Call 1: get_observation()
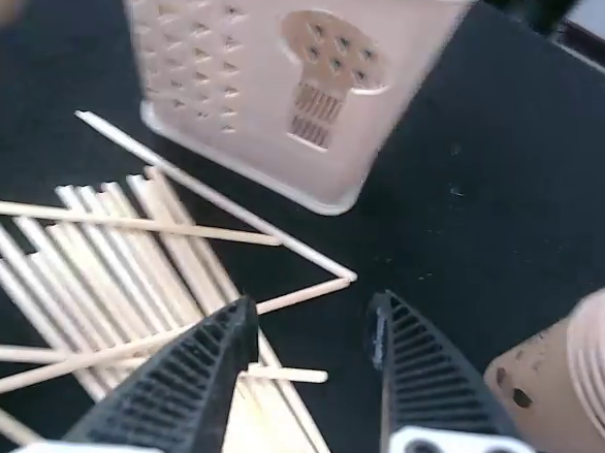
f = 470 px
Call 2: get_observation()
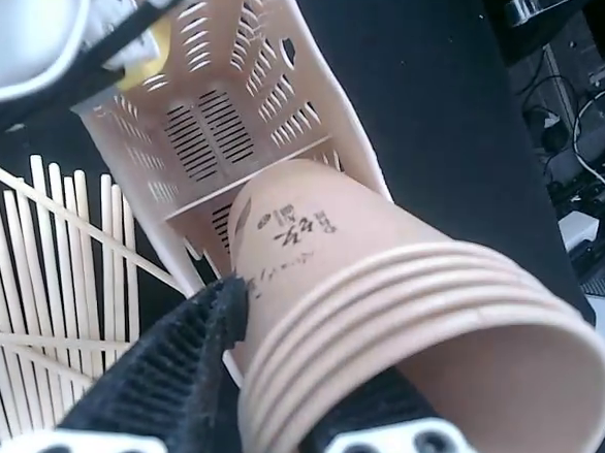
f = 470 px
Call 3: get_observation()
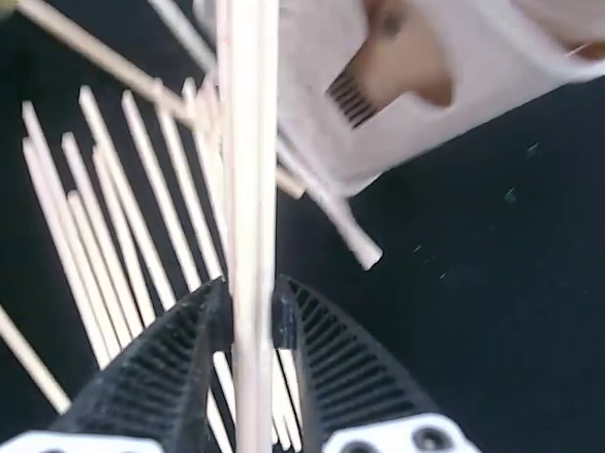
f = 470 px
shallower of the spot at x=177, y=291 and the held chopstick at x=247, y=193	the held chopstick at x=247, y=193
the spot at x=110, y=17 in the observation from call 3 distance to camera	23.7 centimeters
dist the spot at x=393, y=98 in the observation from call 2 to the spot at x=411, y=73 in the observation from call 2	2.5 centimeters
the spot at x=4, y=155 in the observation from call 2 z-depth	25.4 centimeters
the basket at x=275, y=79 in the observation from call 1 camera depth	22.1 centimeters
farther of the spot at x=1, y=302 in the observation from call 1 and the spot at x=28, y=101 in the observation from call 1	the spot at x=28, y=101 in the observation from call 1
